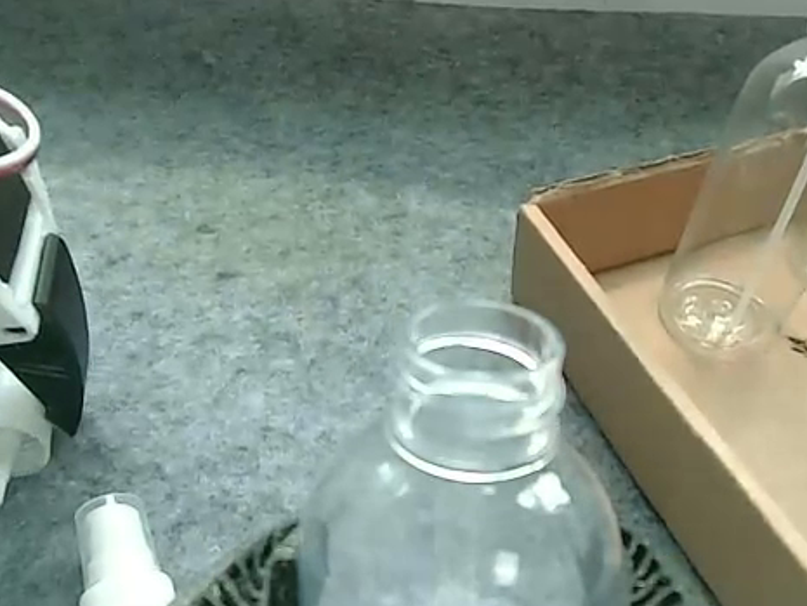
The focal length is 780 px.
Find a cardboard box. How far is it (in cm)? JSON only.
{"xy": [806, 490], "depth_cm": 23.1}
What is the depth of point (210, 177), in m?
0.32
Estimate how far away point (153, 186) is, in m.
0.31
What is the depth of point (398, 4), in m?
0.41
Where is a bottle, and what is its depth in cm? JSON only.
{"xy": [462, 592], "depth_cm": 10.1}
